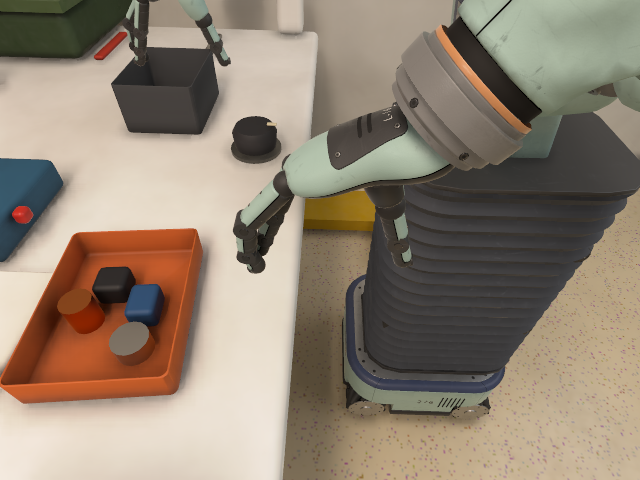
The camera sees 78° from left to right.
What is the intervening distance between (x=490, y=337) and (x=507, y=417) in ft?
1.56

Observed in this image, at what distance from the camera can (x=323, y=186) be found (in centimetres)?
19.7

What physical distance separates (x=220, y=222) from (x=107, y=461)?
1.351 feet

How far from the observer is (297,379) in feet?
4.33

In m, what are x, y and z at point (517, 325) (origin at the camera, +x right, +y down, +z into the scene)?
(0.453, 0.196, 0.903)

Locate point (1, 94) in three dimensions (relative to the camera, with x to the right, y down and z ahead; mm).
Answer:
(-869, -397, 1074)

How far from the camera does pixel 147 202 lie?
2.559 feet

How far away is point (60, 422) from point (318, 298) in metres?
1.10

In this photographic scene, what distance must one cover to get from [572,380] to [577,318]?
279 mm

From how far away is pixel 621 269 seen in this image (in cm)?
168.6

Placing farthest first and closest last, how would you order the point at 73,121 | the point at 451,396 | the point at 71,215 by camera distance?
1. the point at 451,396
2. the point at 73,121
3. the point at 71,215

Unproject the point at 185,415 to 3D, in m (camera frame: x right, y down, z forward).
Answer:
(-0.171, 0.223, 0.500)

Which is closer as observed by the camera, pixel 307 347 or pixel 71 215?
pixel 71 215

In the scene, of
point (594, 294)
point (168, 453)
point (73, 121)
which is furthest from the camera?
point (594, 294)

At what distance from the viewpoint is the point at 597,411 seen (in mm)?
1267

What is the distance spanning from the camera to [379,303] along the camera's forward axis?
3.082 feet

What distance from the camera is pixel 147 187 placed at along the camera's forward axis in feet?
2.67

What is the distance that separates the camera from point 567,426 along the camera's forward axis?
1.23 meters

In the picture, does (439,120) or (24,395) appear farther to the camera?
(24,395)

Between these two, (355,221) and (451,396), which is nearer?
(451,396)

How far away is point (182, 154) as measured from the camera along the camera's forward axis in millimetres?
896

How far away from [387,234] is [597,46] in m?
0.14

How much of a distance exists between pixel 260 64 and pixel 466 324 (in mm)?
975
